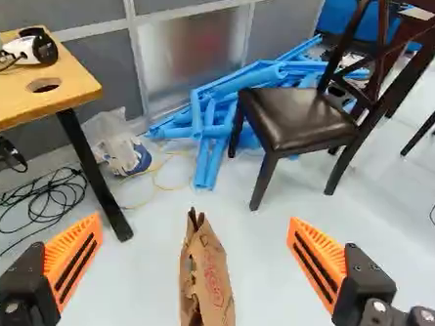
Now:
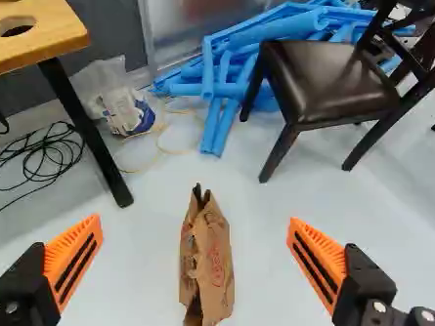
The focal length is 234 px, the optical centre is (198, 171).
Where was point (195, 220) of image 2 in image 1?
[192, 240]
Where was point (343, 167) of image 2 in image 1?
[325, 192]
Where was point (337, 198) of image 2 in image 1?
[324, 220]
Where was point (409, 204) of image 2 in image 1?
[391, 221]
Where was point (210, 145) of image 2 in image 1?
[203, 180]
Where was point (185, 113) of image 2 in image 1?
[177, 154]
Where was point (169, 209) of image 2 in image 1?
[167, 240]
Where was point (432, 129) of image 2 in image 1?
[401, 154]
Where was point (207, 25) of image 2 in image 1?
[192, 81]
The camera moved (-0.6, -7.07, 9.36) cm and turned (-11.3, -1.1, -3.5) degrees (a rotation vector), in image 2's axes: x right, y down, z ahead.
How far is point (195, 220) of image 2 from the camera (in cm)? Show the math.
In image 1: (192, 240)
Lens distortion: small
Without the rotation = (192, 240) rotated by (11.3, 1.1, 3.5) degrees = (194, 192)
Parallax in y = 192 − 220 = -28 px
Pixels from centre = 192 − 171 = 21 px
Depth = (focal length × move down − pixels from centre × move ahead) ÷ parallax = (234 × (-7.07) − 21 × 9.36) ÷ (-28) = (-1654.38 − 196.56) ÷ (-28) = -1850.94 ÷ (-28) = 66.1 cm
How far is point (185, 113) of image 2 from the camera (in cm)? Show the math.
In image 1: (177, 154)
Lens distortion: small
Without the rotation = (177, 154) rotated by (11.3, 1.1, 3.5) degrees = (183, 105)
Parallax in y = 105 − 113 = -8 px, too small to triangulate
Estimated depth ≈ 128.6 cm
